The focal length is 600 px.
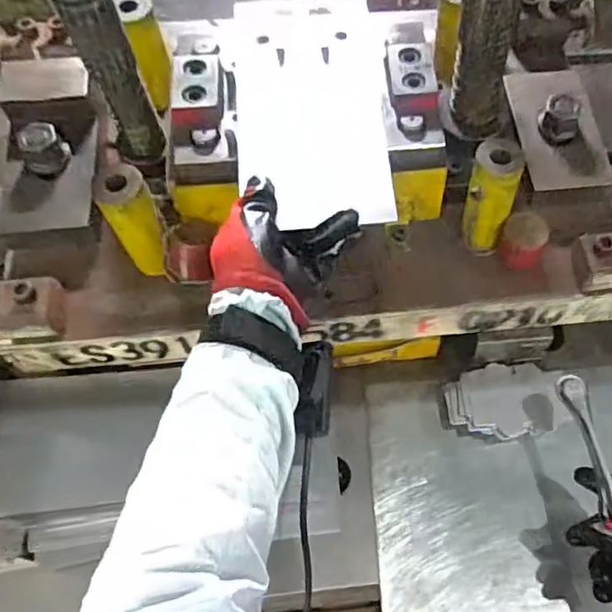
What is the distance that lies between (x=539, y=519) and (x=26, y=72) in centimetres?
64.9

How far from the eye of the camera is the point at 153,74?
2.097 feet

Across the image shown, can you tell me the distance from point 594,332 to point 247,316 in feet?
1.374

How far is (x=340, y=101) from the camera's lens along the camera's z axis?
54.8cm

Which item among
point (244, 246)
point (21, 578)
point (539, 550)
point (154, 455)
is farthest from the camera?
point (21, 578)

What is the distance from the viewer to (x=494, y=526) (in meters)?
0.555

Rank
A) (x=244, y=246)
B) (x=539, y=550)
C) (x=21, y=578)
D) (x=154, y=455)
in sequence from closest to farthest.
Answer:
(x=154, y=455) < (x=244, y=246) < (x=539, y=550) < (x=21, y=578)

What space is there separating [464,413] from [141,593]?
1.233ft

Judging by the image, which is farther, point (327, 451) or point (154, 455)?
point (327, 451)

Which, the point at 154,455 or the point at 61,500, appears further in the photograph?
the point at 61,500

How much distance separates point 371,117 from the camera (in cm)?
53.5

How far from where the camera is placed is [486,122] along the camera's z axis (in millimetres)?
568

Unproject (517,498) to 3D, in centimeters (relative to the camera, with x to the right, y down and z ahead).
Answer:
(21.2, 19.3, 55.7)

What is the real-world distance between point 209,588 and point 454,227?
1.336 ft

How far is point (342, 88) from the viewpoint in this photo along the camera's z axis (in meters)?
0.554

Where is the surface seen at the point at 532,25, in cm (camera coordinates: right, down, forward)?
(25.3, -30.6, 68.4)

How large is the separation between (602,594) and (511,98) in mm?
479

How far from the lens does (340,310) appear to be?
1.844 feet

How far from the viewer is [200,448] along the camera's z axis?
1.104ft

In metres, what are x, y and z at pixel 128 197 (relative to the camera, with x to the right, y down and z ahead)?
(-0.132, -0.079, 0.505)

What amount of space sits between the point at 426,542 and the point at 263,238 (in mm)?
327

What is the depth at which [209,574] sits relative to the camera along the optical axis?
0.928ft

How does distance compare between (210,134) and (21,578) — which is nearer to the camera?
(210,134)
